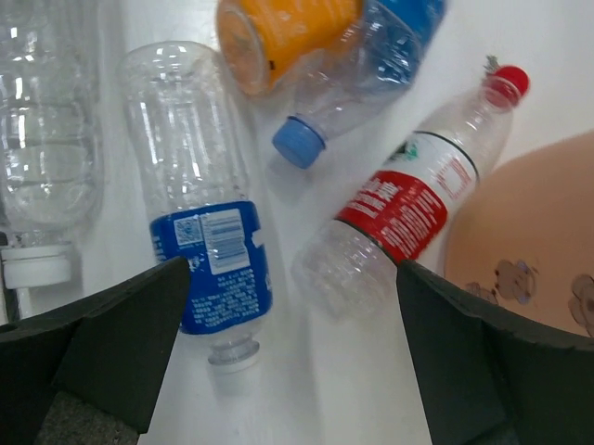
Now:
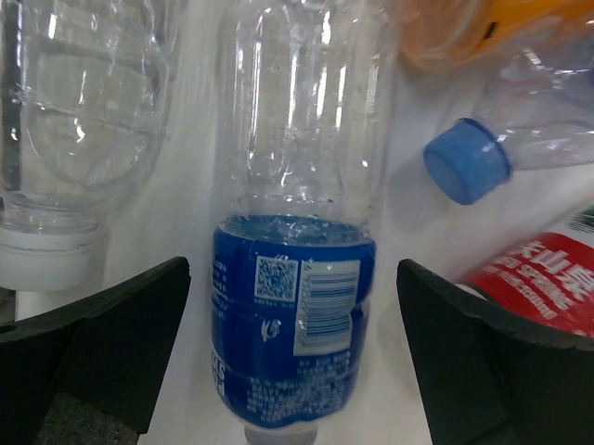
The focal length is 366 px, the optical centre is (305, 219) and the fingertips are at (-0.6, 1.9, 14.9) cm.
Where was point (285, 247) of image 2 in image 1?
[189, 211]
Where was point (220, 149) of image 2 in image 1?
[143, 181]
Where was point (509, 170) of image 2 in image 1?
[321, 140]
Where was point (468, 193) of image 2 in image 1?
[302, 159]
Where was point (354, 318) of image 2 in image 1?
[247, 246]
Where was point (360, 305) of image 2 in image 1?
[250, 239]
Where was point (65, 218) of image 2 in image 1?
[47, 239]
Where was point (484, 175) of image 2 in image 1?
[308, 146]
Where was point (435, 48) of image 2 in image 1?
[255, 81]
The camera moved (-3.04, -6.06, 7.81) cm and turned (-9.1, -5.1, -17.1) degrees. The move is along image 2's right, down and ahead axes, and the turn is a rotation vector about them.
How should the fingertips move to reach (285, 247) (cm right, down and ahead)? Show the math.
In image 1: (189, 211)
Lens distortion: small
With the camera's turn undone = (189, 211) rotated by (9.1, 5.1, 17.1) degrees = (237, 125)
Disparity in y = 125 - 247 = -122 px
Pixels from centre = 125 - 219 = -94 px
Depth = (focal length * move down - pixels from centre * move ahead) / disparity = (366 * (-6.06) - (-94) * 7.81) / (-122) = (-2217.96 - (-734.14)) / (-122) = -1483.82 / (-122) = 12.2 cm
Right of the camera = (x - centre x) * depth / focal length = (285 - 305) * 12.2 / 366 = -0.7 cm
Down from the camera = (y - centre y) * depth / focal length = (247 - 219) * 12.2 / 366 = 0.9 cm
Offset = (right, down, depth) - fingertips = (-0.7, 0.9, 12.2) - (-0.6, 1.9, 14.9) = (-0.1, -1.0, -2.7) cm
Between the fingers? no
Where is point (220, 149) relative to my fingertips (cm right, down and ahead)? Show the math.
In image 1: (143, 181)
Lens distortion: small
With the camera's turn undone = (143, 181) rotated by (9.1, 5.1, 17.1) degrees = (202, 82)
Disparity in y = 82 - 149 = -67 px
Pixels from centre = 82 - 219 = -137 px
Depth = (focal length * move down - pixels from centre * move ahead) / disparity = (366 * (-6.06) - (-137) * 7.81) / (-67) = (-2217.96 - (-1069.97)) / (-67) = -1147.99 / (-67) = 17.1 cm
Right of the camera = (x - centre x) * depth / focal length = (220 - 305) * 17.1 / 366 = -4.0 cm
Down from the camera = (y - centre y) * depth / focal length = (149 - 219) * 17.1 / 366 = -3.3 cm
Offset = (right, down, depth) - fingertips = (-4.0, -3.3, 17.1) - (-0.6, 1.9, 14.9) = (-3.4, -5.2, 2.2) cm
Between the fingers? no
